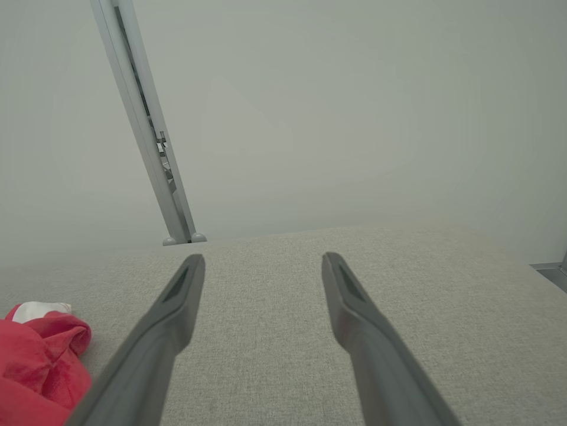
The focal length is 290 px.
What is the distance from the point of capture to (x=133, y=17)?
55.2cm

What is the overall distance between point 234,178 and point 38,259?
618mm

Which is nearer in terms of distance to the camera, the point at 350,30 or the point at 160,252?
the point at 160,252

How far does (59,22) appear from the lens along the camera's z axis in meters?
0.539

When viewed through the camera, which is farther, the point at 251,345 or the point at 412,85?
the point at 412,85

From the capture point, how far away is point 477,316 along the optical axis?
0.267m

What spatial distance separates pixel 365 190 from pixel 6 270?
71.6 cm

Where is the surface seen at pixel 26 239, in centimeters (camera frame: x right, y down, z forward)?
(-70.7, 7.1, 72.5)

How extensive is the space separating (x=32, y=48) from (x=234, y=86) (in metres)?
0.414

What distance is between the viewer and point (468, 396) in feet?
0.648

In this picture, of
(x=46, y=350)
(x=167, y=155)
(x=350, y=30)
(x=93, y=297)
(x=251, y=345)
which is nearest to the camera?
(x=46, y=350)

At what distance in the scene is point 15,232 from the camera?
2.345 ft

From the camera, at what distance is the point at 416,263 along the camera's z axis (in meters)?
0.348

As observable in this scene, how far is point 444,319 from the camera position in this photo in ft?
0.865

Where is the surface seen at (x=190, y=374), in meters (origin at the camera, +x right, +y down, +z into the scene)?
(-0.076, 0.131, 0.221)

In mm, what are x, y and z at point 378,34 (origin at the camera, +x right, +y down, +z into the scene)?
(175, -331, 574)

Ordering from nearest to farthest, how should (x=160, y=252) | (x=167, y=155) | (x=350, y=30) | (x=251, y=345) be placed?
(x=251, y=345) < (x=160, y=252) < (x=350, y=30) < (x=167, y=155)

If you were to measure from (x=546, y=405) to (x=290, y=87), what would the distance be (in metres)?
0.591

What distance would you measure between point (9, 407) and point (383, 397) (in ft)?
0.712

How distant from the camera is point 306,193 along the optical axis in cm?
70.3

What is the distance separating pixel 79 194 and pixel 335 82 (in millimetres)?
646

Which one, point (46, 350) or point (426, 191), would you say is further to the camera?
point (426, 191)

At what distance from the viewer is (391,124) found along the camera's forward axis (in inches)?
25.23
